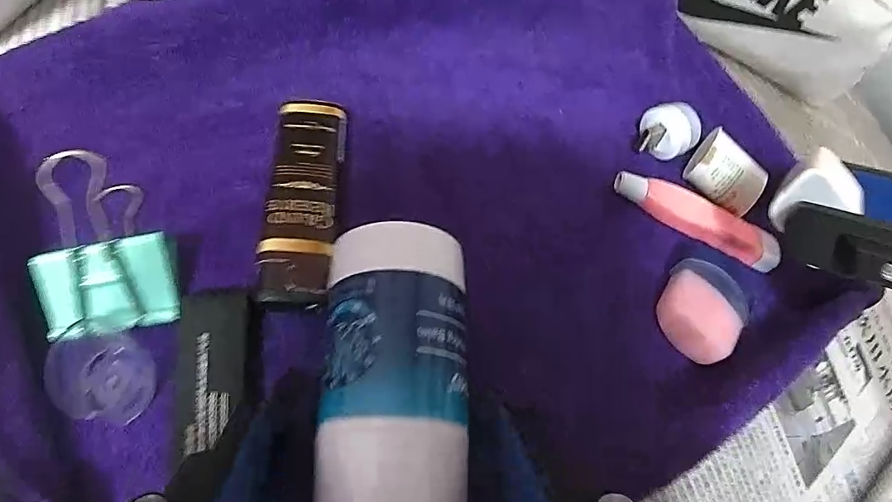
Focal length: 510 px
If the robot picked up the teal binder clip seen at (105, 280), it would carry it to the pink tube seen at (697, 218) by moving it to the right in the frame.
Looking at the image, the small white jar seen at (726, 172) is positioned relative to the pink lidded pot seen at (701, 317) in this vertical direction: up.
If the brown tube seen at (304, 201) were picked up and set down at the pink tube seen at (697, 218), it would have traveled across the image to the right.
